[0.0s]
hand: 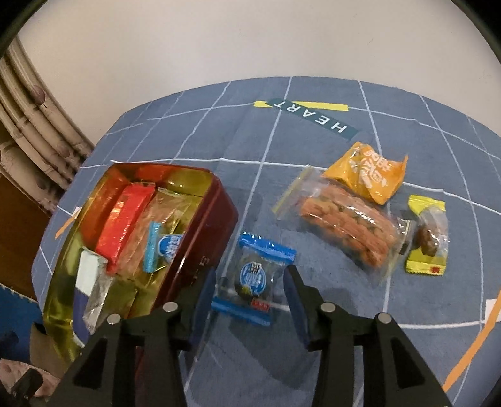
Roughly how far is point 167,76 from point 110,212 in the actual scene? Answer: 36.6 centimetres
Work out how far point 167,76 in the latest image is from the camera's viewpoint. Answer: 37.6 centimetres
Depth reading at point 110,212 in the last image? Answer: 20.4 centimetres
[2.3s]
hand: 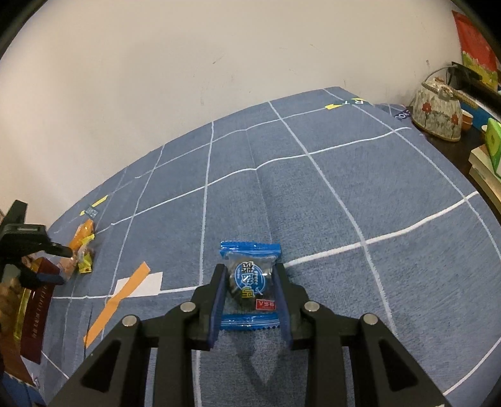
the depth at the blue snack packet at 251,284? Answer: 10.8 centimetres
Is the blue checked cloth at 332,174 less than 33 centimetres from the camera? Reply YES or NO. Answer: YES
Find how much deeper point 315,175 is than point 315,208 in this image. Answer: 2.7 centimetres
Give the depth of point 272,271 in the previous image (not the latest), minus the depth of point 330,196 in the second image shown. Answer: -2.8 centimetres
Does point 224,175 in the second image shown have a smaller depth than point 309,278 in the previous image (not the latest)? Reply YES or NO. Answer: NO
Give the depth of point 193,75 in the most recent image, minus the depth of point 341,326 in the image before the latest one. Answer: 27.3 centimetres
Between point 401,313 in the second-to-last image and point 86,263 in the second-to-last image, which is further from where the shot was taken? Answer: point 86,263 in the second-to-last image
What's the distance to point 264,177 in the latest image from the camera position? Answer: 20.6 centimetres
